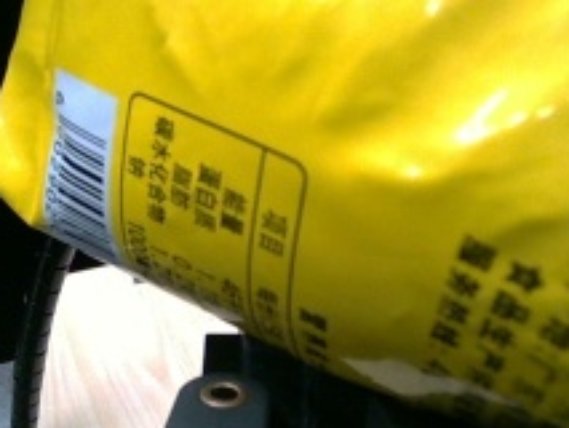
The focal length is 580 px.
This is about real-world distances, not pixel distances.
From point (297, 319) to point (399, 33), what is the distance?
0.031 m

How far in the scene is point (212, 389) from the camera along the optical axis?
0.073 m

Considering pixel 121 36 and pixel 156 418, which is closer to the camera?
pixel 121 36

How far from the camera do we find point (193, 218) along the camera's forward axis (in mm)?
64

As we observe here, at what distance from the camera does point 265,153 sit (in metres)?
0.059

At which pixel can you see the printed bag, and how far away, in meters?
(410,108), 0.054 meters

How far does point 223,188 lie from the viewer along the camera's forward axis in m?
0.062

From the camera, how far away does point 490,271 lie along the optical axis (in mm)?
52

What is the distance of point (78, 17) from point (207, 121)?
21 millimetres

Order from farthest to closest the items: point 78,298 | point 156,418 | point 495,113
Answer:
point 78,298, point 156,418, point 495,113

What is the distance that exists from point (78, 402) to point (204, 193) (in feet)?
0.854

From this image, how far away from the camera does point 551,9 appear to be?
2.02 inches

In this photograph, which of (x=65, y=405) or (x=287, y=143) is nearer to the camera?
(x=287, y=143)

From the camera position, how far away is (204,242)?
0.214 ft

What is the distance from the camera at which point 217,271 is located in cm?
6.6

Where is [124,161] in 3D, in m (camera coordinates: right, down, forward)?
(-0.019, -0.006, 0.066)

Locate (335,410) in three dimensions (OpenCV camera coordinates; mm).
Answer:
(7, 27, 80)

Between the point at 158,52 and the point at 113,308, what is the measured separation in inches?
12.77
